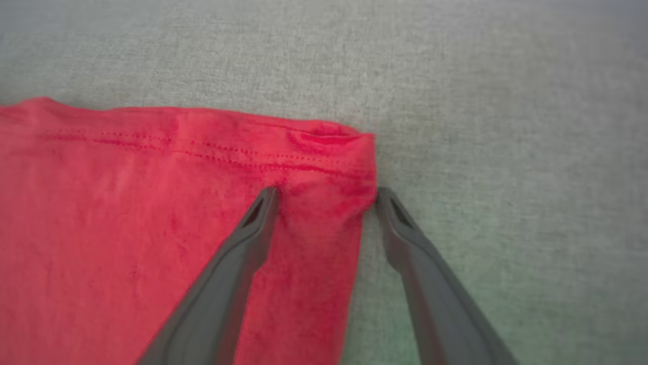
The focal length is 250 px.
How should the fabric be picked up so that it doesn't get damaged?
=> Pinch it gently near the stitched edge and lift slowly so the fabric doesn't snag or stretch.
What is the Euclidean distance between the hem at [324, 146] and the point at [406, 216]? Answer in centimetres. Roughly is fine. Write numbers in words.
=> four centimetres
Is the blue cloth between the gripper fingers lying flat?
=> The cloth between the gripper fingers is red, not blue.
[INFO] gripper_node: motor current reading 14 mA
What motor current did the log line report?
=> 14 mA
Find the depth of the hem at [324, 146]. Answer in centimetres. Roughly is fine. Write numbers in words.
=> ten centimetres
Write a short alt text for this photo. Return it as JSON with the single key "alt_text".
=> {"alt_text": "Two gripper fingers at the stitched edge of a piece of red fabric lying on a grey surface."}
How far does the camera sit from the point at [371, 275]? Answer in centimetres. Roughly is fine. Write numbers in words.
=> nine centimetres
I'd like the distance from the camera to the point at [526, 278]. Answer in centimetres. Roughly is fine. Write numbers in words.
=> nine centimetres
